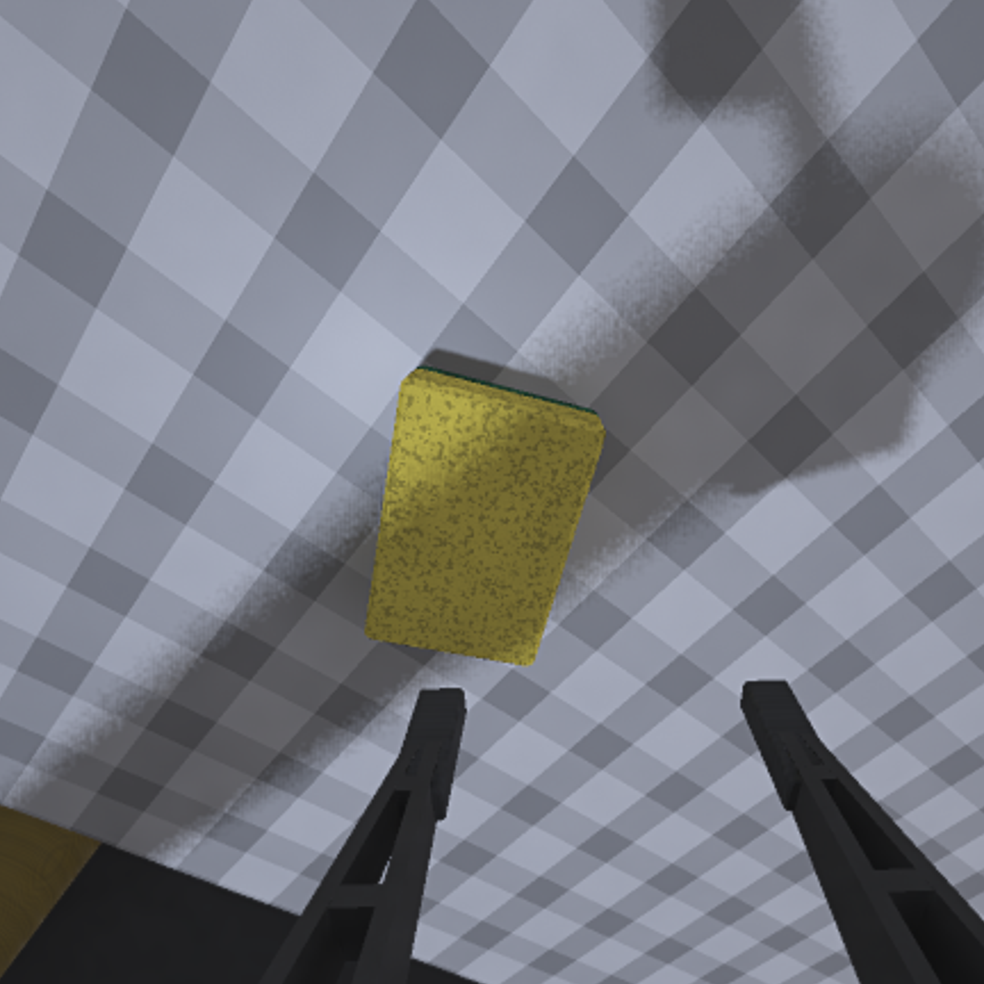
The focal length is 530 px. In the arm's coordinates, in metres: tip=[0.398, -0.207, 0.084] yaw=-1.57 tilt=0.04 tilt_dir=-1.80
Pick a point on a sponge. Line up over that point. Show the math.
Sponge: at (477, 515)
Going straight down, the gripper lands at: (576, 534)
Error right in the picture ≈ -0.035 m
Error up in the picture ≈ 0.021 m
Picture right, in the arm's axes = (cos(yaw), sin(yaw)) = (cos(-1.57), sin(-1.57)) = (0.001, -1.000)
Picture up, in the arm's axes = (-sin(yaw), cos(yaw)) = (1.000, 0.001)
Move = error right · picture right + error up · picture up = -0.035 · (0.001, -1.000) + 0.021 · (1.000, 0.001) = (0.021, 0.035) m
Goal = tip + move = (0.398, -0.207) + (0.021, 0.035) = (0.419, -0.172) m
Distance to move = √(0.021² + 0.035²) = 0.041 m
Lined up already (within 0.02 m)? 0.041 ≥ 0.02, so no
